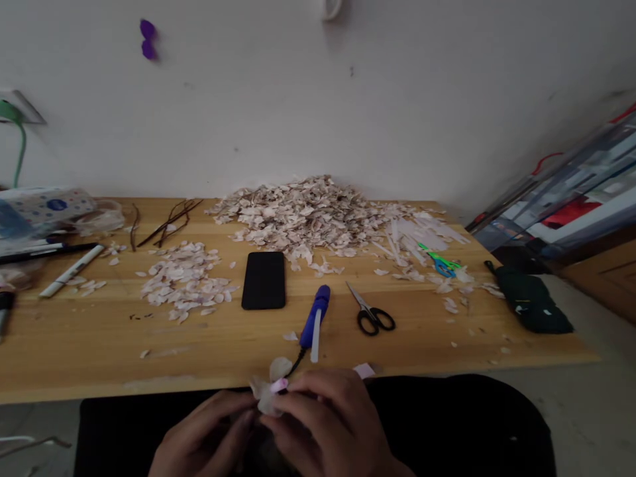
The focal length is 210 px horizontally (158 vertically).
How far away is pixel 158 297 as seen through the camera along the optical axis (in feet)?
1.21

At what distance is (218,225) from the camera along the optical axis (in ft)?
1.76

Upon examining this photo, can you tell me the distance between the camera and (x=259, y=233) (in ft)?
1.67

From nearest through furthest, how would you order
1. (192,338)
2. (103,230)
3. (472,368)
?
1. (192,338)
2. (472,368)
3. (103,230)

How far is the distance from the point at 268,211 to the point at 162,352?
0.39 meters

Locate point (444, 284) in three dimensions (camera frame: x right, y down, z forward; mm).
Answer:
(267, 130, 472)

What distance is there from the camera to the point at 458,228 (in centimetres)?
64.7

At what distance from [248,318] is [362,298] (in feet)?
0.72

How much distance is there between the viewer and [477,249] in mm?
580

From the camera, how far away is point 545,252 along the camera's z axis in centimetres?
152.5

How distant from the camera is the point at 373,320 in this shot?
0.39 meters

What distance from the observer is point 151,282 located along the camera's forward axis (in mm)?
390

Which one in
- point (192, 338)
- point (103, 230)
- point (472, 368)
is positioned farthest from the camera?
point (103, 230)

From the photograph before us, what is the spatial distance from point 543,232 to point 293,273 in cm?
205.9

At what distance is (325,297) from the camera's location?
1.104 ft

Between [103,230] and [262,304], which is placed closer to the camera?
[262,304]

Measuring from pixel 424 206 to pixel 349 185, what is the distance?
271 millimetres

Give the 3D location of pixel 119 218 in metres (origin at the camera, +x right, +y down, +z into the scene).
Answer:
(-0.501, -0.065, 0.491)

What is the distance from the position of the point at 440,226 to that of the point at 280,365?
0.62m

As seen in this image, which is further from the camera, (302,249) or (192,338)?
(302,249)

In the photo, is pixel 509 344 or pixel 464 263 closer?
pixel 509 344

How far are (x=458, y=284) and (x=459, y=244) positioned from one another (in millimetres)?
170

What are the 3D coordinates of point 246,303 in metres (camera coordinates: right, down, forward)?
(-0.131, 0.158, 0.373)
